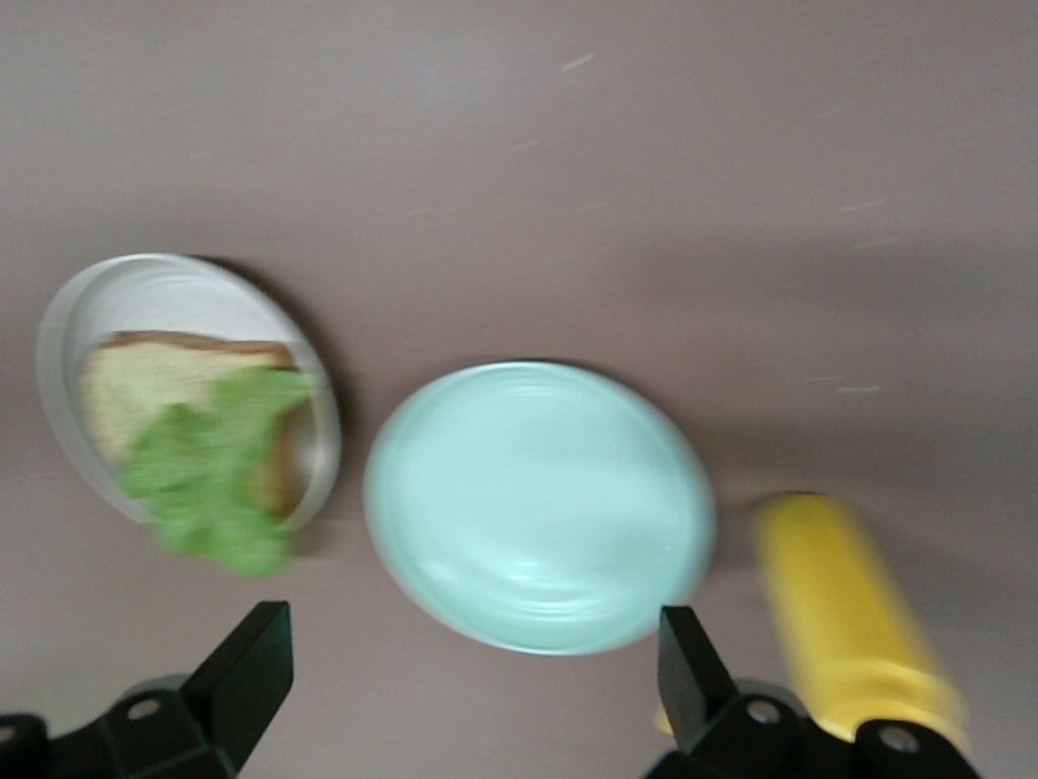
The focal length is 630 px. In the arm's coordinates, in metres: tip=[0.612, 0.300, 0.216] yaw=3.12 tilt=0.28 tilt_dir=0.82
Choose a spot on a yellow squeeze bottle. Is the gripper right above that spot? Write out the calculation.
Yellow squeeze bottle: at (863, 664)
Where the gripper would land: (567, 385)
Gap right in the picture ≈ 0.130 m
Gap up in the picture ≈ -0.068 m
Picture right, in the arm's axes = (cos(yaw), sin(yaw)) = (cos(3.12), sin(3.12)) = (-1.000, 0.022)
Picture up, in the arm's axes = (-sin(yaw), cos(yaw)) = (-0.022, -1.000)
Move = gap right * picture right + gap up * picture up = 0.130 * (-1.000, 0.022) + (-0.068) * (-0.022, -1.000) = (-0.129, 0.071) m
New position = tip + move = (0.612, 0.300) + (-0.129, 0.071) = (0.483, 0.371) m
Distance to move = sqrt((-0.129)^2 + 0.071^2) = 0.147 m
Lined up (within 0.02 m)? 0.147 >= 0.02, so no
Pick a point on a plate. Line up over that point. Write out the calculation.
Plate: at (539, 503)
Where the gripper would land: (567, 385)
Gap right in the picture ≈ -0.018 m
Gap up in the picture ≈ -0.082 m
Picture right, in the arm's axes = (cos(yaw), sin(yaw)) = (cos(3.12), sin(3.12)) = (-1.000, 0.022)
Picture up, in the arm's axes = (-sin(yaw), cos(yaw)) = (-0.022, -1.000)
Move = gap right * picture right + gap up * picture up = -0.018 * (-1.000, 0.022) + (-0.082) * (-0.022, -1.000) = (0.020, 0.082) m
New position = tip + move = (0.612, 0.300) + (0.020, 0.082) = (0.632, 0.382) m
Distance to move = sqrt(0.020^2 + 0.082^2) = 0.084 m
Lined up already (within 0.02 m)? 0.084 >= 0.02, so no
